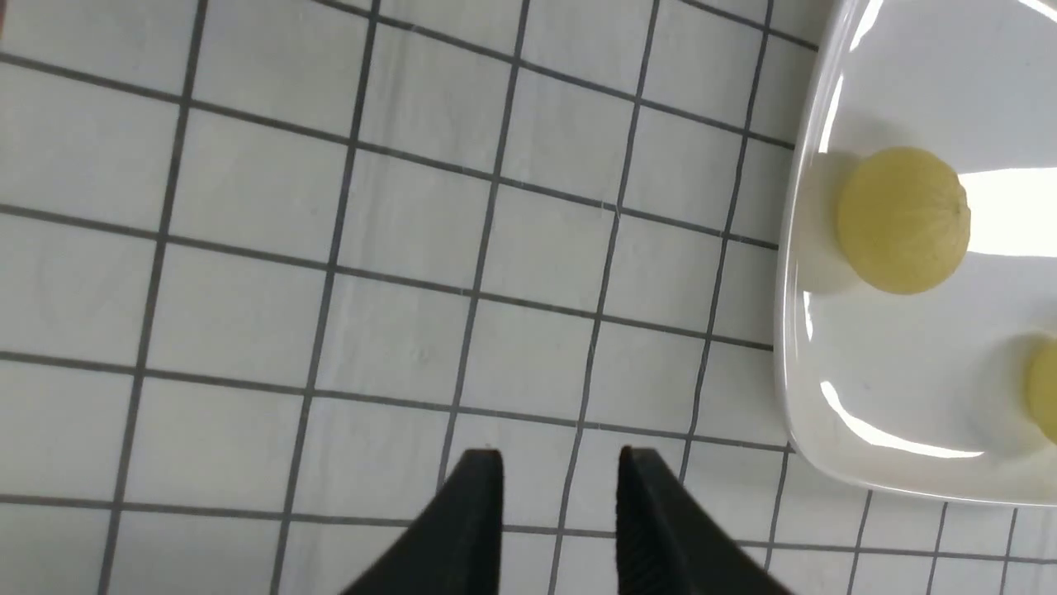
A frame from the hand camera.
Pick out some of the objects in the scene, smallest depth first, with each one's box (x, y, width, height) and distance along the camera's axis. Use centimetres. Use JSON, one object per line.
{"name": "yellow round fruit", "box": [837, 147, 133, 147], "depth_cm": 27.1}
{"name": "white plastic tray", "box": [775, 0, 282, 506], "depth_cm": 32.5}

